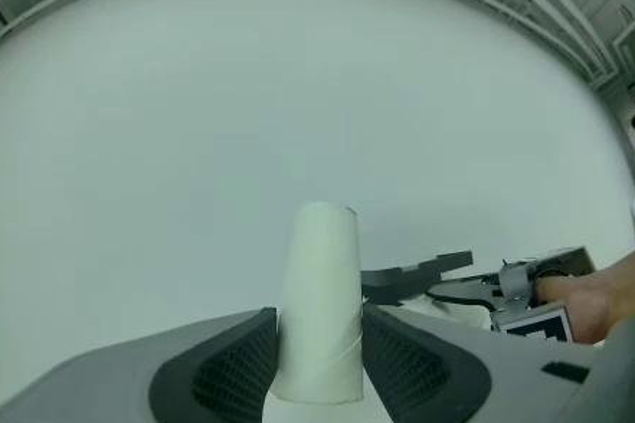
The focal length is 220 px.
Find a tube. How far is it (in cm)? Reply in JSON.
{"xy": [320, 305], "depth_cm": 10.5}
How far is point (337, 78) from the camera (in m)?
0.495
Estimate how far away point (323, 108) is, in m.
0.452
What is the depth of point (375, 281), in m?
0.289
